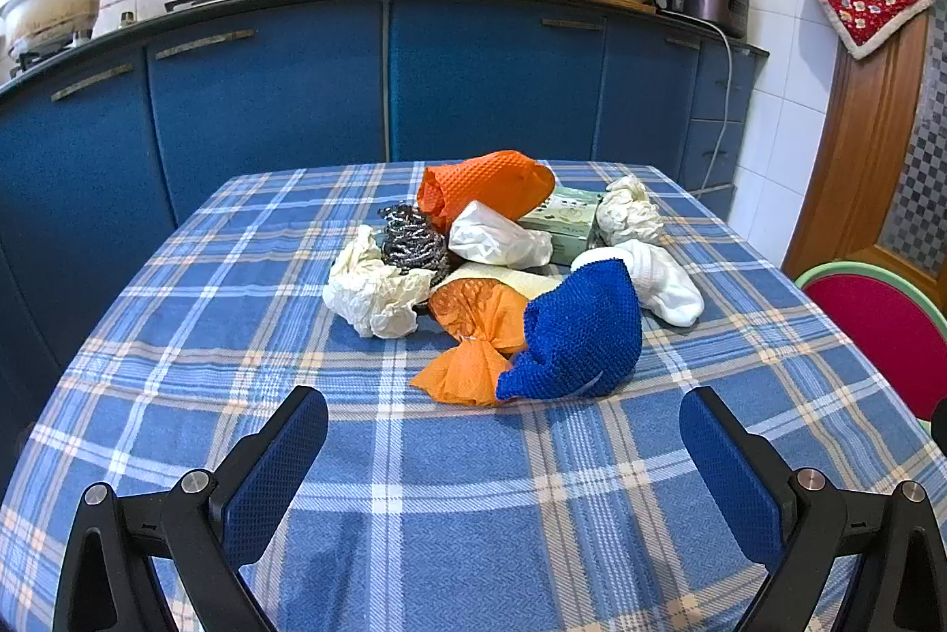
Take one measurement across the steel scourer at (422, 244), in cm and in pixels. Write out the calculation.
Physical size ≈ 3.9 cm
Edges: (379, 245), (447, 244)
Size in the image = √((447 - 379)² + (245 - 244)²) = 68 px
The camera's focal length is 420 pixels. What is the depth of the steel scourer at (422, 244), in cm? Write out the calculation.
Depth = focal length · physical size / size in the image = 420 · 3.9 / 68 = 24.1 cm
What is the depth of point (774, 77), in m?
1.103
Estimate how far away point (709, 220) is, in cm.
38.9
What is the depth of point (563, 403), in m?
0.193
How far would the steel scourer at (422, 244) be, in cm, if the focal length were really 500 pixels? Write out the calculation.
Depth = focal length · physical size / size in the image = 500 · 3.9 / 68 = 28.7 cm
